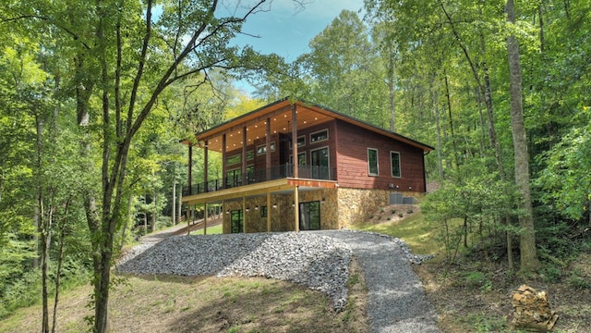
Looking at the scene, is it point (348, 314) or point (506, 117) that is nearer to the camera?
point (348, 314)

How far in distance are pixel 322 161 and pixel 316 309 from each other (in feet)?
34.4

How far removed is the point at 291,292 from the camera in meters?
8.95

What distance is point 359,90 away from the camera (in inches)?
1080

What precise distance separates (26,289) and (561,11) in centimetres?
2133

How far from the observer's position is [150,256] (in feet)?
54.6

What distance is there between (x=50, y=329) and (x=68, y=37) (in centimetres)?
950

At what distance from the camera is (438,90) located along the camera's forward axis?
19.4 m

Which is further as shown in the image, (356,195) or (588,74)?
(356,195)

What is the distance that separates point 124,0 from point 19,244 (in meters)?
12.6

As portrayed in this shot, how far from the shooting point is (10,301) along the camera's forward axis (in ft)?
43.2

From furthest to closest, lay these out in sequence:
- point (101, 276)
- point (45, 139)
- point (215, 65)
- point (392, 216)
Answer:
1. point (392, 216)
2. point (45, 139)
3. point (215, 65)
4. point (101, 276)

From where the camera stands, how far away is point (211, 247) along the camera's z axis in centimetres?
1484

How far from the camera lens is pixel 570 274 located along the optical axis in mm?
6613

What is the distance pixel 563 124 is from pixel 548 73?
272cm

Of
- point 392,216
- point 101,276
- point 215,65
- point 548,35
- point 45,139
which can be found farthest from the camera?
point 392,216

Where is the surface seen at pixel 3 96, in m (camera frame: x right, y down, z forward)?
(-6.16, -1.47, 7.24)

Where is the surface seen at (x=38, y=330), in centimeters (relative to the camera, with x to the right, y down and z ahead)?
(-799, 509, 1066)

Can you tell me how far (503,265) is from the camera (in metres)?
7.73

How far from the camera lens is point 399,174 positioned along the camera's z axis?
19.3m

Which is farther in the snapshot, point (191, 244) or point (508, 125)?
point (191, 244)

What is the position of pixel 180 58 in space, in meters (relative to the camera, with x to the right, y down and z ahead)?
(-1.85, -1.73, 5.51)

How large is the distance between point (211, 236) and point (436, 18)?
504 inches
